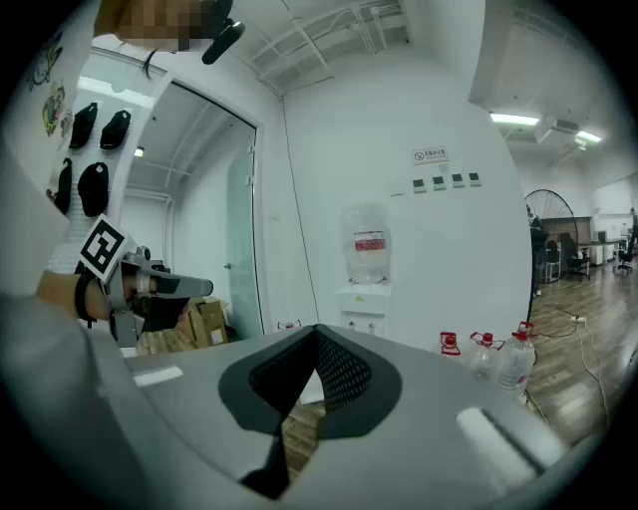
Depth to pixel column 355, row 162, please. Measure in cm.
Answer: 102.1
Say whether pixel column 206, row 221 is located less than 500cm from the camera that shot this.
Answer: yes
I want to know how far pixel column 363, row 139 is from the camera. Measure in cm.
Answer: 98.1
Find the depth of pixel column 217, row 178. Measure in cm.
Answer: 206.1
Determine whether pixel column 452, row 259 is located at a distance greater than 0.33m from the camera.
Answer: yes
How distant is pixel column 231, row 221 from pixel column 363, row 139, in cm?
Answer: 171.2
